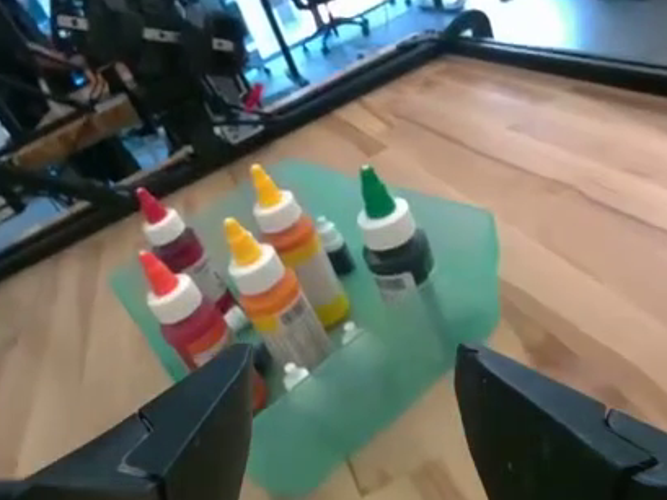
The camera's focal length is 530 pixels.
For the fingers to line up with the yellow nozzle @ [243, 245], the hand should shift 4.9cm left.
The left/right gap between the gripper fingers and the small bottle @ [273, 300] measures 3.4cm left.
The along-axis distance from the fingertips to the small bottle @ [273, 300] works out to 16.5cm.
Depth-wise, along the approach, the yellow nozzle @ [243, 245] lies in front of the fingers by 17.0cm.
